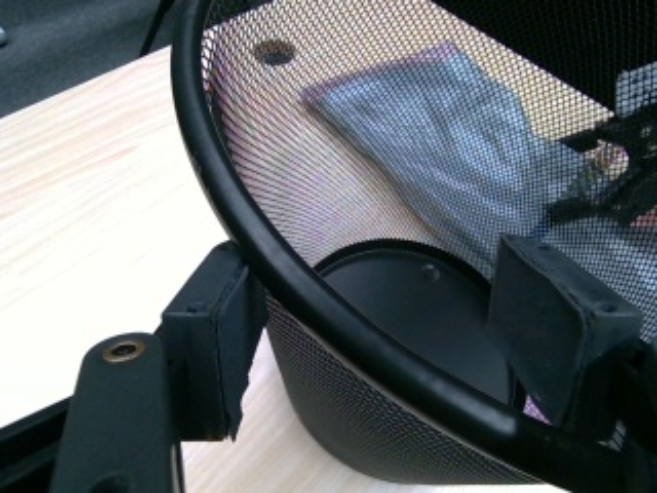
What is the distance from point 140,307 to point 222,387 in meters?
0.312

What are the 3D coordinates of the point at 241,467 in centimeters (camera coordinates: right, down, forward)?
(-5.9, 15.0, 30.4)

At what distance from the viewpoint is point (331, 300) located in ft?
0.264

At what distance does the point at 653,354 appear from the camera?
0.214 feet

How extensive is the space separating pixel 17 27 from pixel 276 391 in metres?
1.730

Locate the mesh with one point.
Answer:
(339, 155)

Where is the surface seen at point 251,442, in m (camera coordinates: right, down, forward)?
(-0.053, 0.137, 0.312)

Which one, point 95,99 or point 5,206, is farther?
point 95,99

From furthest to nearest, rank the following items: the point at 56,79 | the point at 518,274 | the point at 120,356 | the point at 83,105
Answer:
the point at 56,79 > the point at 83,105 > the point at 518,274 > the point at 120,356

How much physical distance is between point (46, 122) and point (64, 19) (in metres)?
1.394

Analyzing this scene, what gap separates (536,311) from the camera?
0.086 metres

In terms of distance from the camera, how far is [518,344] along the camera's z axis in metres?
0.093

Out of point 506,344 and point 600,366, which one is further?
point 506,344

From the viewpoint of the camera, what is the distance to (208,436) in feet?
0.253

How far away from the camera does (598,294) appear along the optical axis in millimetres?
76

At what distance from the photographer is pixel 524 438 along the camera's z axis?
0.069m

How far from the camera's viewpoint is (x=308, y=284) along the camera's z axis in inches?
3.24

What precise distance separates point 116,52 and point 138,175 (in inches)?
50.41
